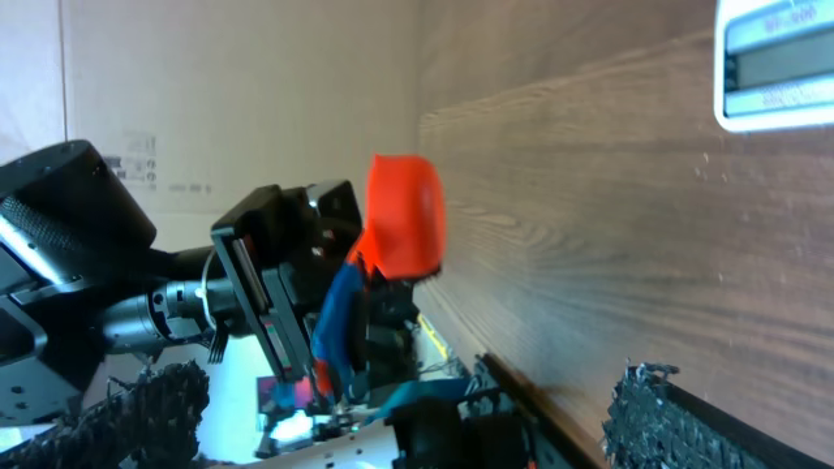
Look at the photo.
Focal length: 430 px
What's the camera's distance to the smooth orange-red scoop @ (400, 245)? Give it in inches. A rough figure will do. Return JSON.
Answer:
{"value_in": 8}
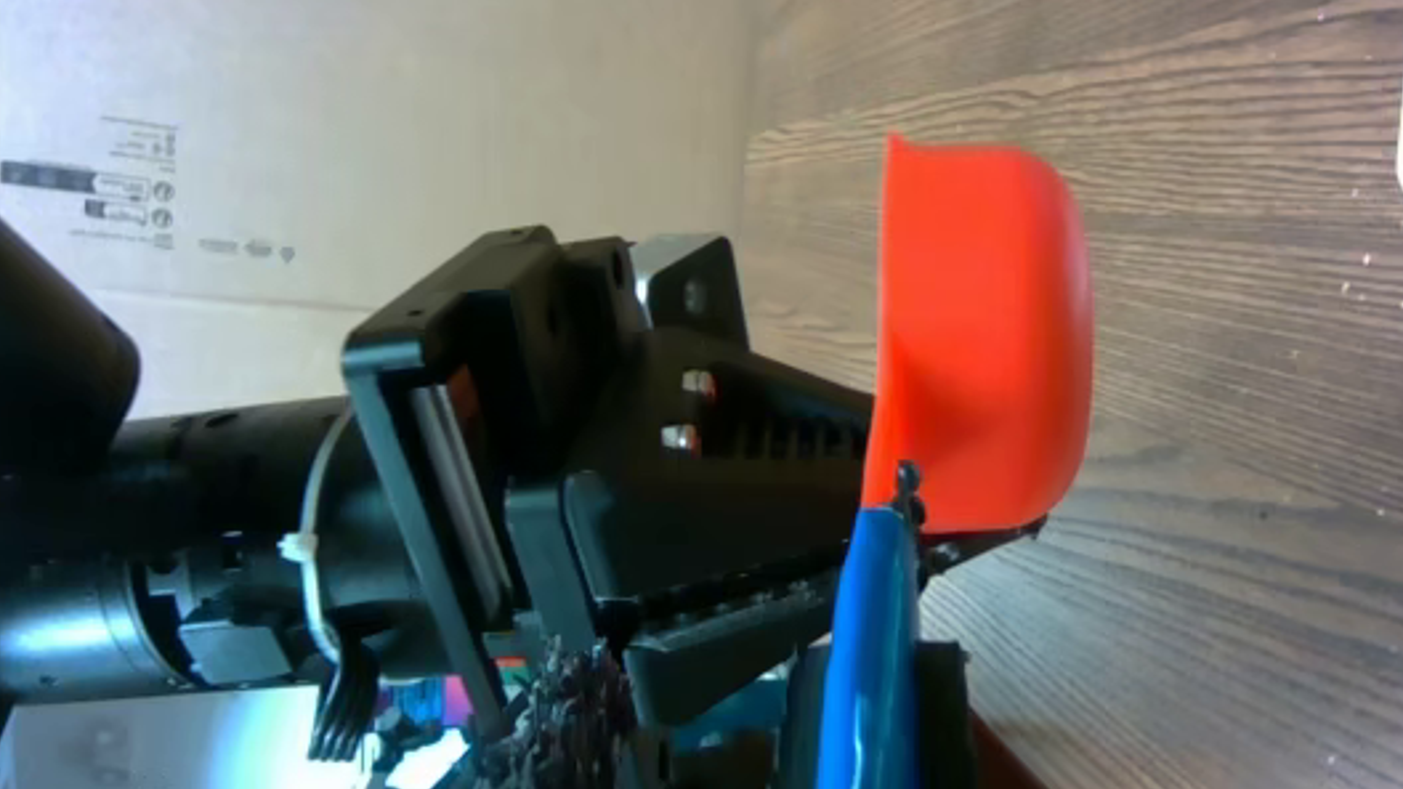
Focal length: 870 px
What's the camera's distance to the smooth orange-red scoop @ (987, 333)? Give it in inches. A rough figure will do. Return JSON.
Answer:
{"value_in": 5}
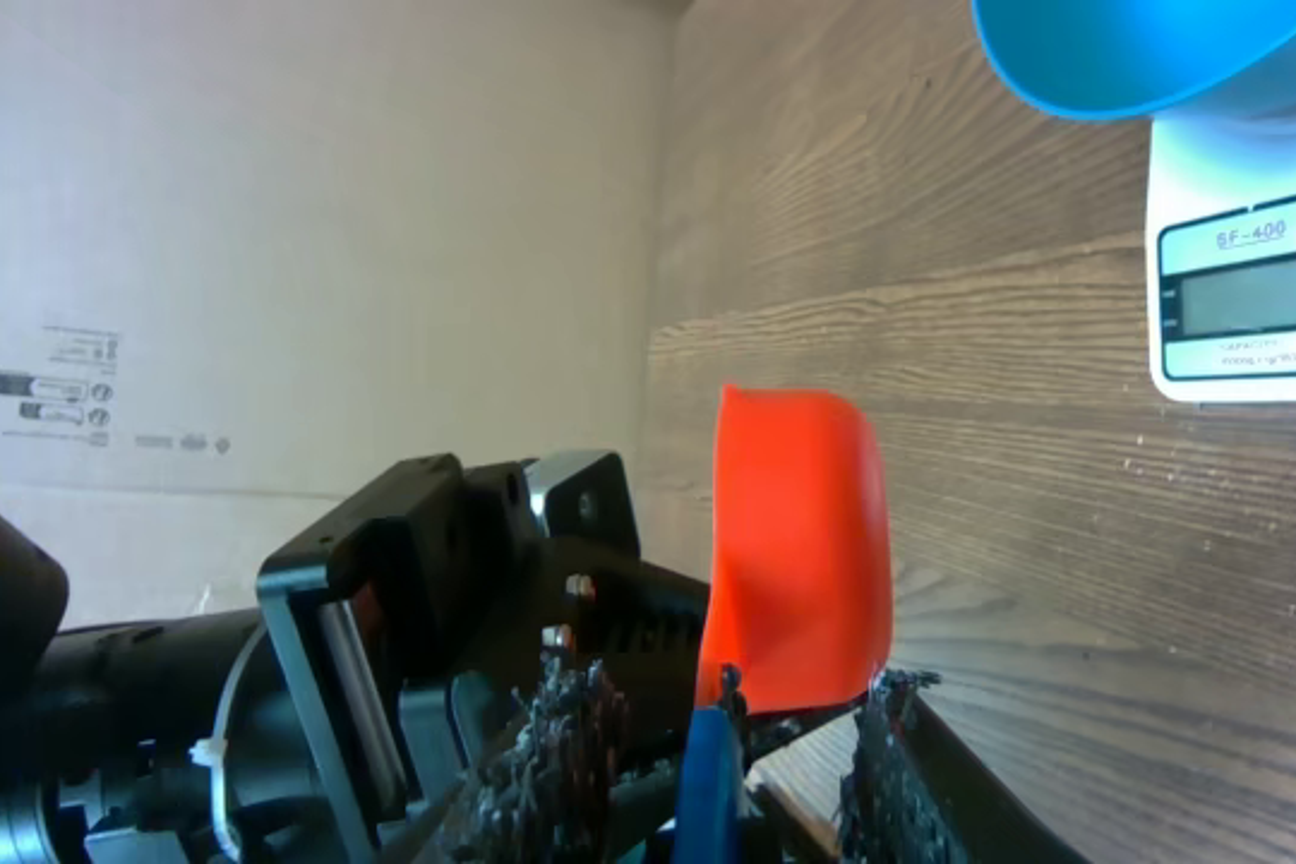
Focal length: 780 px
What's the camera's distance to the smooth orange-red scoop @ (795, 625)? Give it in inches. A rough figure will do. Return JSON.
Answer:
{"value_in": 5}
